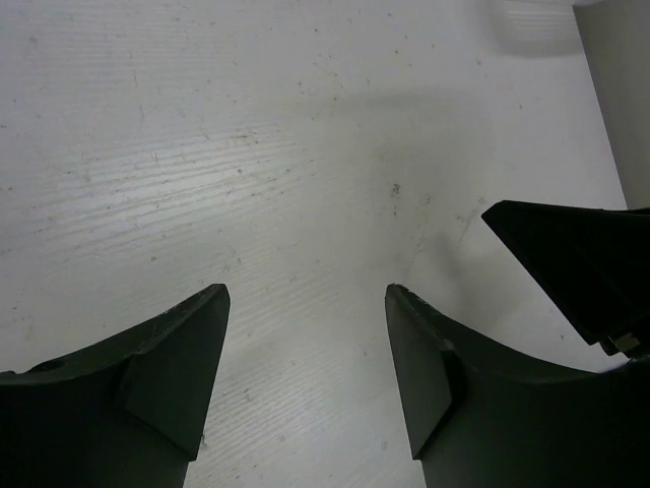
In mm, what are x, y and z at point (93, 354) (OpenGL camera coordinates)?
(-48, -22, -84)

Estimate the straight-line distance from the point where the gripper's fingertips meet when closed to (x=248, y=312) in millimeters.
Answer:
77

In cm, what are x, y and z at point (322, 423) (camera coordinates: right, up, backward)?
(0.3, -10.3, -23.5)

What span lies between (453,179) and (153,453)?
29.5 cm

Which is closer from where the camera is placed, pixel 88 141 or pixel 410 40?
pixel 88 141

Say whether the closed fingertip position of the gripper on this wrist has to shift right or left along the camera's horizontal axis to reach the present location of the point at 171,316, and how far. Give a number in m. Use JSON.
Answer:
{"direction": "left", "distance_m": 0.036}

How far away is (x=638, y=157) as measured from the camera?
0.512 metres

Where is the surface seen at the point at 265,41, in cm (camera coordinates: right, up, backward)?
(-3.2, 12.7, -24.0)

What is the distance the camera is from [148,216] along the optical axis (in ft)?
0.638

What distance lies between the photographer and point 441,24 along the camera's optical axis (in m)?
0.335

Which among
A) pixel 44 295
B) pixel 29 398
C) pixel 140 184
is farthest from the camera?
pixel 140 184

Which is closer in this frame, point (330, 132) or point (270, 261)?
point (270, 261)

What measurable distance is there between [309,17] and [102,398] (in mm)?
265

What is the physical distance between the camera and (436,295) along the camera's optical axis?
297 mm

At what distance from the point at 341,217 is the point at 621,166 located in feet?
1.520

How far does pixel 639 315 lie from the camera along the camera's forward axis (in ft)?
0.591

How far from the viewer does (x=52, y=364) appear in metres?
0.078

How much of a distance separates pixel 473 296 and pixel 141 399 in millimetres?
289

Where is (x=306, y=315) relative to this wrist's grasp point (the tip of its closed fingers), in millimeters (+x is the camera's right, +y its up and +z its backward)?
(-2, -23, -87)

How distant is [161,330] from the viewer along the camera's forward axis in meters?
0.098

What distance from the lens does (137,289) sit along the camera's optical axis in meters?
0.189

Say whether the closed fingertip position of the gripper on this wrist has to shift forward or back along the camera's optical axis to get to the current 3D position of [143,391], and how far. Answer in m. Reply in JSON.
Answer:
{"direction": "back", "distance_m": 0.067}

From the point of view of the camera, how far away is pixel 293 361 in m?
0.228

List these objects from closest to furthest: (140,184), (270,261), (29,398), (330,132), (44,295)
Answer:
(29,398)
(44,295)
(140,184)
(270,261)
(330,132)

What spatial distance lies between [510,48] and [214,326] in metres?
0.408

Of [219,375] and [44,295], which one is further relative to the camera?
[219,375]

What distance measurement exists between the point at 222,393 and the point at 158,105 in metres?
0.153
